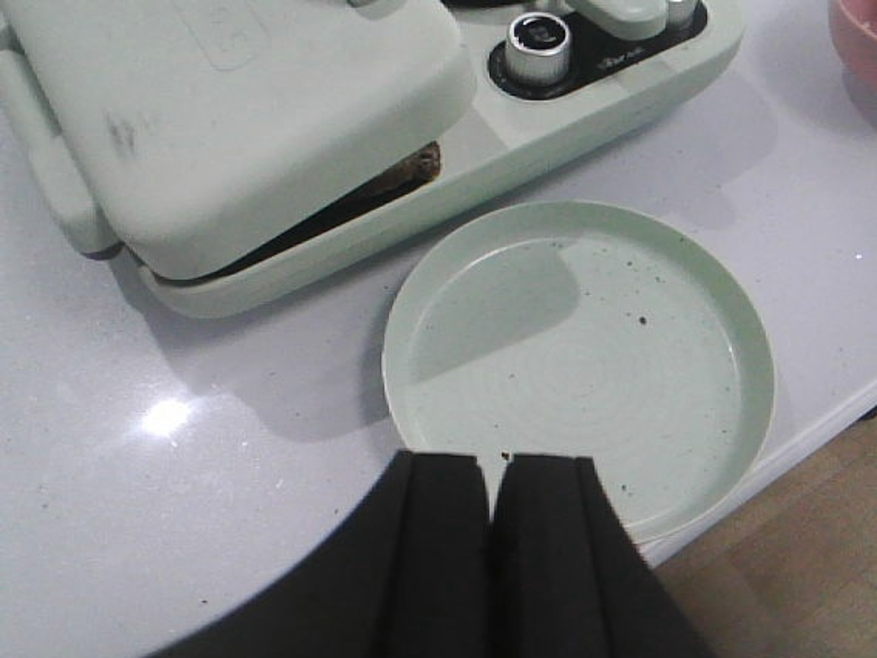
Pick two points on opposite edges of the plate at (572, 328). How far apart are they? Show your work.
True size ≈ 18.4 cm
Edge pixels: (397, 295), (769, 422)
Apparent size = √((769 - 397)² + (422 - 295)²) = 393 px
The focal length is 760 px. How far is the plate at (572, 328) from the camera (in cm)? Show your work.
Depth = focal length × true size / apparent size = 760 × 18.4 / 393 = 35.6 cm
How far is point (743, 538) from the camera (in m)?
1.078
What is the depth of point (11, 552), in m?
0.324
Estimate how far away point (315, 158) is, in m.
0.302
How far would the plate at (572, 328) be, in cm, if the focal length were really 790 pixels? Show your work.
Depth = focal length × true size / apparent size = 790 × 18.4 / 393 = 37.0 cm
